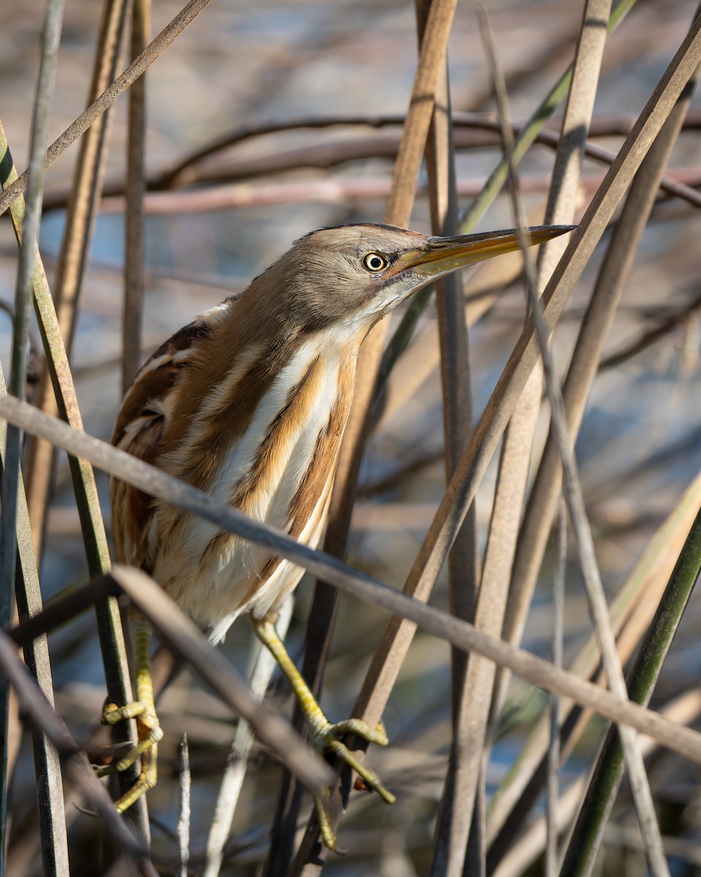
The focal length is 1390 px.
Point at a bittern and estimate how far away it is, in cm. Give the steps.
Position in the image: (263, 443)
Endpoints: (118, 807), (355, 224)
Span in the image = sqrt((355 - 118)^2 + (807 - 224)^2) = 629 px
Real span: about 17.8 cm
Depth = focal length * real span / span in the image = 1390 * 17.8 / 629 = 39.3 cm
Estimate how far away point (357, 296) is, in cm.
38.9
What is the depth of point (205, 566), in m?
0.407
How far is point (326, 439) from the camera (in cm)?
39.9
